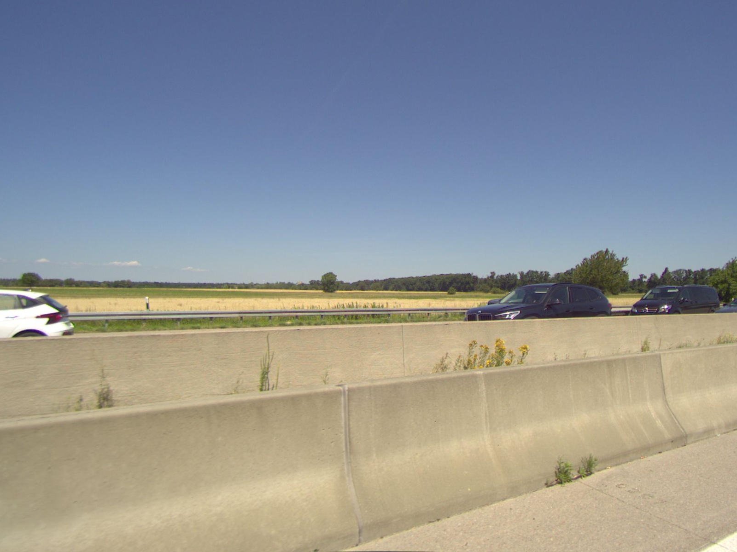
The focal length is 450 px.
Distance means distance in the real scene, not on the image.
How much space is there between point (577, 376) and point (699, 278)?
62.8m

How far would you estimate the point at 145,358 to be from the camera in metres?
4.26

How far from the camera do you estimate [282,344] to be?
4890 mm

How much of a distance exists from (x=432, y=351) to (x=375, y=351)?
0.84 meters

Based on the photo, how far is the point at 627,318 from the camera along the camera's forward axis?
7874mm

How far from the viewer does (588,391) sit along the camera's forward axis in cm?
391

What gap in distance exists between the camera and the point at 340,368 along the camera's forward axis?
16.9 ft

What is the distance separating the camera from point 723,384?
501cm

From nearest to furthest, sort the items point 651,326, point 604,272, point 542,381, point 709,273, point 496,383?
point 496,383, point 542,381, point 651,326, point 709,273, point 604,272

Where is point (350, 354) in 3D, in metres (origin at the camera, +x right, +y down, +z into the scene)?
(-0.20, 0.88, 5.24)

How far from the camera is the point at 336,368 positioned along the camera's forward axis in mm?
5128

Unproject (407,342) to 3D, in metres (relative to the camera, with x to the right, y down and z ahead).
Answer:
(0.49, 0.80, 5.65)

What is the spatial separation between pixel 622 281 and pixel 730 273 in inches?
533

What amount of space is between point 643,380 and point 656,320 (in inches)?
194

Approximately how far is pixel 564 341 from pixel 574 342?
265 millimetres

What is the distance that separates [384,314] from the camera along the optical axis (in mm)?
24931

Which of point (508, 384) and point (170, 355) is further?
point (170, 355)

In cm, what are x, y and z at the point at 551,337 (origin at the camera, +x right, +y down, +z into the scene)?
(282, 92, 688)

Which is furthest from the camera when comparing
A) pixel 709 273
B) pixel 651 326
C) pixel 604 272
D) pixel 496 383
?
pixel 604 272

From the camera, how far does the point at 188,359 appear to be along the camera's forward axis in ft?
14.5

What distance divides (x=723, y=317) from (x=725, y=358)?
572 cm

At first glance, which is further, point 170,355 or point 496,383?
point 170,355
